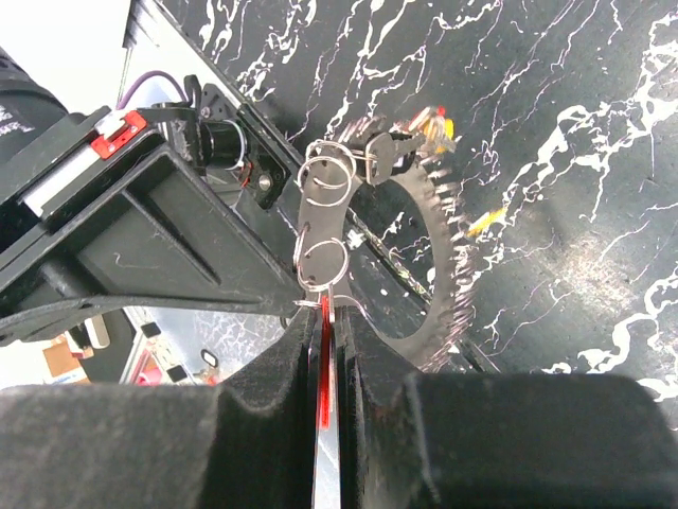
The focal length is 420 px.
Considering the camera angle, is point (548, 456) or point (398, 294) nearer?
point (548, 456)

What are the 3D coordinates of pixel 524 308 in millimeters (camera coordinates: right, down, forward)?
(168, 45, 376)

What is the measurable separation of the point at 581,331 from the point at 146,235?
34.5 centimetres

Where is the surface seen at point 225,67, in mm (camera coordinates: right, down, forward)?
(-155, -258, 560)

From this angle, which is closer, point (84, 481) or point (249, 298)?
point (84, 481)

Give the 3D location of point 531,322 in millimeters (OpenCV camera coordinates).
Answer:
(173, 58, 375)

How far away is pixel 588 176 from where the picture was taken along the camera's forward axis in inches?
12.81

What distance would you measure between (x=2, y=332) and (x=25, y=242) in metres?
0.033

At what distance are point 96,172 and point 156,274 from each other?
0.140 ft

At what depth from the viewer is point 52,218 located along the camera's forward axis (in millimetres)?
143

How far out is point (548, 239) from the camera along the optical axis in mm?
352

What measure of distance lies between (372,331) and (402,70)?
0.358 metres

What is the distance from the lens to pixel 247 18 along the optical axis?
0.516 metres

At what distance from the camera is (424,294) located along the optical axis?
0.441 meters

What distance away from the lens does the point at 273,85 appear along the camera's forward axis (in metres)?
0.510

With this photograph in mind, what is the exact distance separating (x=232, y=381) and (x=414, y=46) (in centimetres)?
39.4

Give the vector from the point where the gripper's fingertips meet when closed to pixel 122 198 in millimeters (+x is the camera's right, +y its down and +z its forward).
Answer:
(-73, -39, 5)

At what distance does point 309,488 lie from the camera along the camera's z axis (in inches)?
3.51

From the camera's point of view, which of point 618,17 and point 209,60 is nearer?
point 618,17

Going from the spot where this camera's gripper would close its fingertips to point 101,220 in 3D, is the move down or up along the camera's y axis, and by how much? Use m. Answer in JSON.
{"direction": "up", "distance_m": 0.031}

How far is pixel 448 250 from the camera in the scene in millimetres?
201

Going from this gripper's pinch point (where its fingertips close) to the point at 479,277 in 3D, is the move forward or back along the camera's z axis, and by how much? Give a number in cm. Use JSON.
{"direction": "forward", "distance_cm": 24.8}

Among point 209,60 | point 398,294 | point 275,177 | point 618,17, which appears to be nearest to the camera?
point 618,17

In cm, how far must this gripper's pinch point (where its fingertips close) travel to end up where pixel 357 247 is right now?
33.7

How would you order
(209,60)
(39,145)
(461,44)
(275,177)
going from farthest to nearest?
(209,60), (275,177), (461,44), (39,145)

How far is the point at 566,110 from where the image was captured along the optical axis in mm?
326

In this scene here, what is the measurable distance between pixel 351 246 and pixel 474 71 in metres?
0.222
